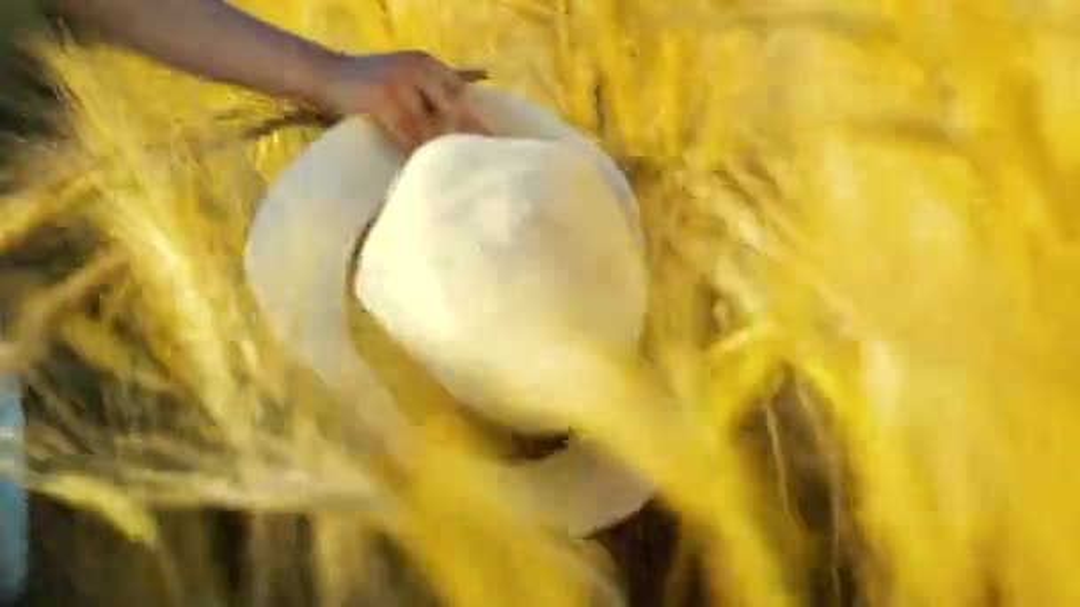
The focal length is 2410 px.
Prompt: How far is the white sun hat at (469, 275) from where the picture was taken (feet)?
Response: About 5.4 ft.

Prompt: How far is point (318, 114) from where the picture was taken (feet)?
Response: About 6.5 ft.

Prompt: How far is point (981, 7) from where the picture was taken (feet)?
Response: About 5.0 ft.

